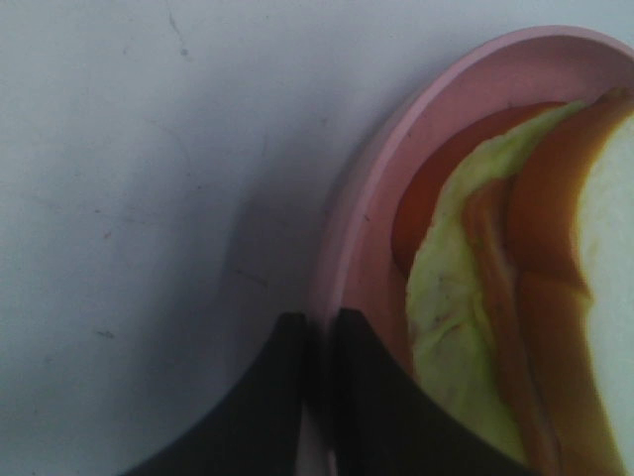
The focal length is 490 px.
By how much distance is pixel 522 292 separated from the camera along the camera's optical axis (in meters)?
0.137

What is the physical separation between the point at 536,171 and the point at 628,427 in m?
0.075

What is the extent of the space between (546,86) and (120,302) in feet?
0.481

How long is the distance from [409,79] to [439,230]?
0.065 metres

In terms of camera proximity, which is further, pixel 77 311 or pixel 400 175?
pixel 400 175

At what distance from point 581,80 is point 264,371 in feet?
0.474

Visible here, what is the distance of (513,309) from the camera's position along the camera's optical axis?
13.9 cm

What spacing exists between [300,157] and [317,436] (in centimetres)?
8.3

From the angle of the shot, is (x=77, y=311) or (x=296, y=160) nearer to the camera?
(x=77, y=311)

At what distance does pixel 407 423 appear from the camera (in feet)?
0.236

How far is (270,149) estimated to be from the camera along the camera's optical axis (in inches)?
6.02

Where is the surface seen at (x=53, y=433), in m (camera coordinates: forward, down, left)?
(0.125, 0.054, 0.066)

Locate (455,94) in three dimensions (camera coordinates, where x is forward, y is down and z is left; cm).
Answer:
(15.1, -3.8, -4.2)

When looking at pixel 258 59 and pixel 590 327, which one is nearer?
pixel 590 327

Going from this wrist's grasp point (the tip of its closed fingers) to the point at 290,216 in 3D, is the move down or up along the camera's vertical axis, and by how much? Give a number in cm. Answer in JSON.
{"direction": "up", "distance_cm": 3.2}

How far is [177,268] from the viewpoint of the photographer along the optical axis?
0.139 m

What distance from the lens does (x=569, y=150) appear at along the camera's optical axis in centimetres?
13.6

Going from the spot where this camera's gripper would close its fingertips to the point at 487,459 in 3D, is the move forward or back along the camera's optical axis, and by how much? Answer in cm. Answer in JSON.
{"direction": "back", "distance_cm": 5.8}

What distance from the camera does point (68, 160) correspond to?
128mm

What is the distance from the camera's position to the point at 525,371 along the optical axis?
0.141 m

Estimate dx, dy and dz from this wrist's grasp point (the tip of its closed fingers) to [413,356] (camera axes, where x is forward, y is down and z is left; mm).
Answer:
(22, 8, -27)

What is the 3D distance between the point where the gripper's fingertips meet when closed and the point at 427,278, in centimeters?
4.1

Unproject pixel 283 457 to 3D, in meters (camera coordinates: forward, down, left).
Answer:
(0.066, 0.032, 0.004)

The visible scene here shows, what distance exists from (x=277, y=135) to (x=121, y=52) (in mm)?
49

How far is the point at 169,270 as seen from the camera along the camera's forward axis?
138 mm
